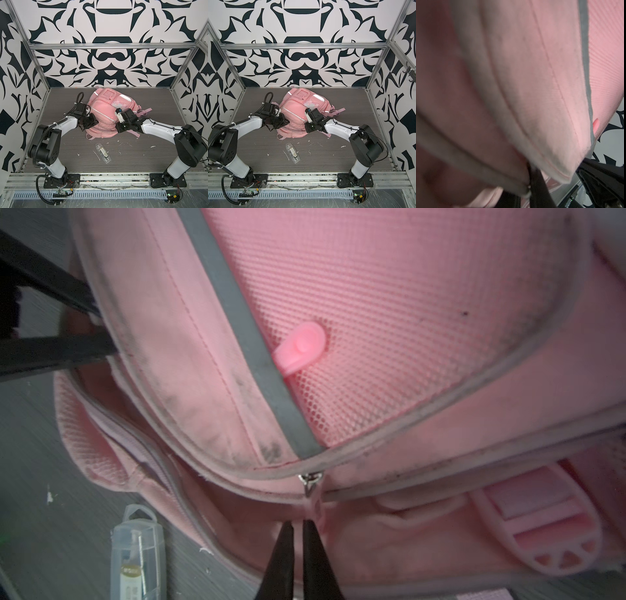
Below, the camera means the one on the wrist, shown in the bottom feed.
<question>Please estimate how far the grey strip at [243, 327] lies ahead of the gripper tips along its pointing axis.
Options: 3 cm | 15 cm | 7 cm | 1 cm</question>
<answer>3 cm</answer>
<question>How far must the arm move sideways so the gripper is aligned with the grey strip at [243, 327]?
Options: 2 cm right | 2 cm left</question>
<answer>2 cm left</answer>
